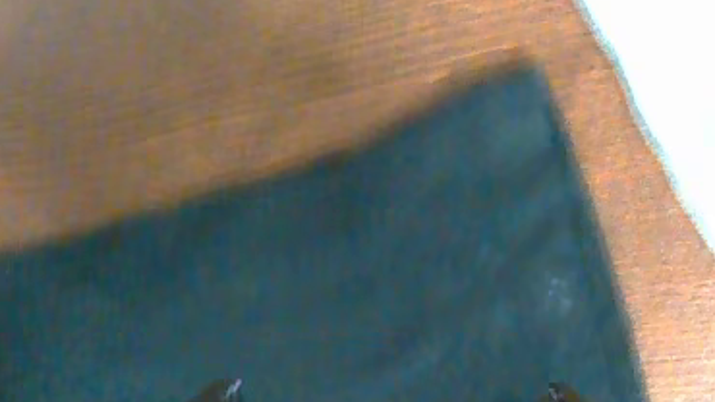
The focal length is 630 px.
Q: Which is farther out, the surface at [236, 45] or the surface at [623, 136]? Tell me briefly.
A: I think the surface at [236, 45].
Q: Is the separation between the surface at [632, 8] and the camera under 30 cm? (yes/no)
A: Yes
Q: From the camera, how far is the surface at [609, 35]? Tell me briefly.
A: 20.3 cm from the camera.
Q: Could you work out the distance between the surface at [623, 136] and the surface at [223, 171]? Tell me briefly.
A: Roughly 15.3 cm.
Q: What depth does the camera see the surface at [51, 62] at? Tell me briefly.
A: I'd estimate 29.6 cm.
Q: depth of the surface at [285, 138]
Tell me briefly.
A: Roughly 24.9 cm.
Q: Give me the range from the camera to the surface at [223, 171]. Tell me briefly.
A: About 25.8 cm from the camera.
